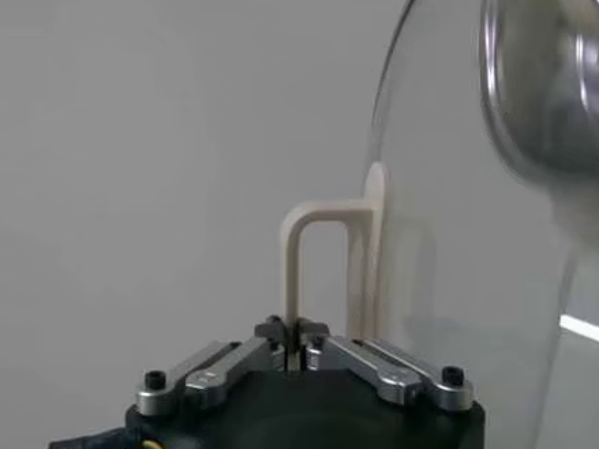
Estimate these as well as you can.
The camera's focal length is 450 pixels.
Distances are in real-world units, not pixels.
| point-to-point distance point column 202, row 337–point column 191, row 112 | 29.3 centimetres |
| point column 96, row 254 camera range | 57.5 centimetres |
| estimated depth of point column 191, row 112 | 53.8 centimetres |
